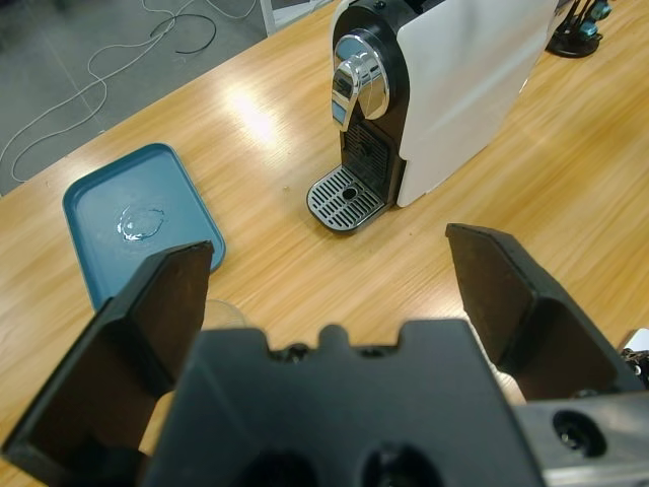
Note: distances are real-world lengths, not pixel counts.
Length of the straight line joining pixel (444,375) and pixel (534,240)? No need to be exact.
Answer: approximately 39 cm
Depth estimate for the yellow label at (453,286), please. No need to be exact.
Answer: not in view
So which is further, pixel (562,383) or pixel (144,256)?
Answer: pixel (144,256)
